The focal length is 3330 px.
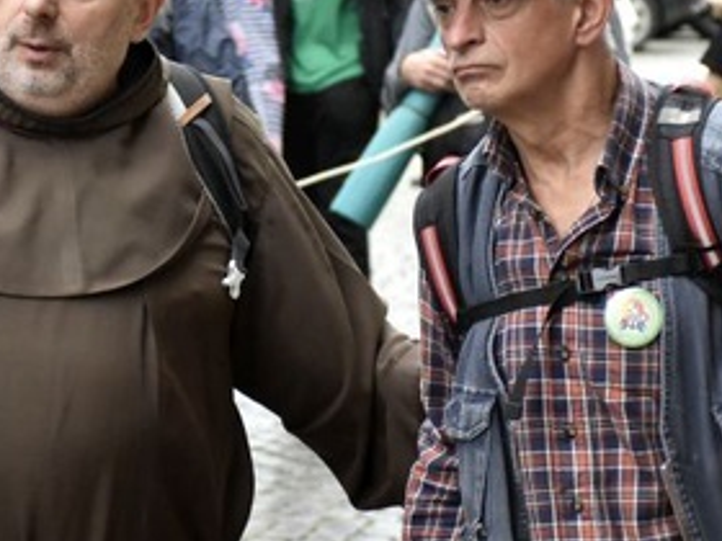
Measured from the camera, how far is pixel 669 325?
4.00m

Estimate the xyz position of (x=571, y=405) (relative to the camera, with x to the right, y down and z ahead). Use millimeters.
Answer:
(254, 164, 4039)

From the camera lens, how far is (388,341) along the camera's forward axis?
4.57 metres

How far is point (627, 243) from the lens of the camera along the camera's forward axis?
404 cm

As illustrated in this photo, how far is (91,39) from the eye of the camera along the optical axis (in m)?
4.21

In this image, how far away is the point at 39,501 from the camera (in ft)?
13.5

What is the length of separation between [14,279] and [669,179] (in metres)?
0.82

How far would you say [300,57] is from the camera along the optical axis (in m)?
11.5

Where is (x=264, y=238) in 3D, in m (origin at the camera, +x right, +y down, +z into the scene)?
(-0.13, -0.04, 4.39)

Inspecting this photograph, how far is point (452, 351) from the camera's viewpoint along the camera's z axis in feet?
13.9

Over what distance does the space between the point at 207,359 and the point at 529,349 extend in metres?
0.46

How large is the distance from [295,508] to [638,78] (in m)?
6.26

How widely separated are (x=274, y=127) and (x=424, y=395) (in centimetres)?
588

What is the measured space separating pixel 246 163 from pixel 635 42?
25.9 metres

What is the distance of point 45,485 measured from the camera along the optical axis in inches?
162

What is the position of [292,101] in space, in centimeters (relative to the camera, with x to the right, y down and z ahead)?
(-24, -59, 1155)

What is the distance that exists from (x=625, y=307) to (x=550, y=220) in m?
0.17

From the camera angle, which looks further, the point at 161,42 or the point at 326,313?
the point at 161,42

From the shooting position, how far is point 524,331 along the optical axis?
13.3 feet
